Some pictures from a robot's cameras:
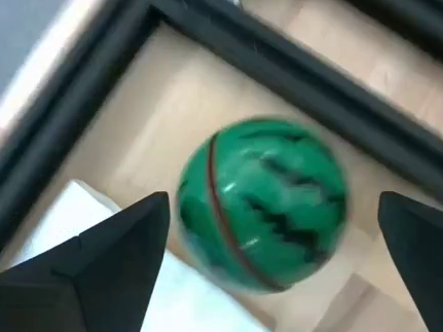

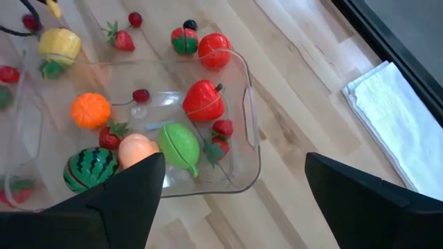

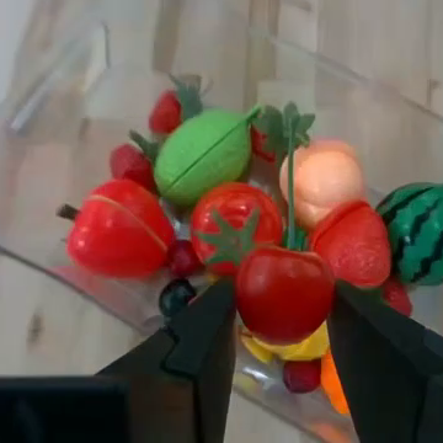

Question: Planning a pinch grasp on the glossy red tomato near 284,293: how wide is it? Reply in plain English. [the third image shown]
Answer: The width of the glossy red tomato near 284,293 is 2.3 centimeters.

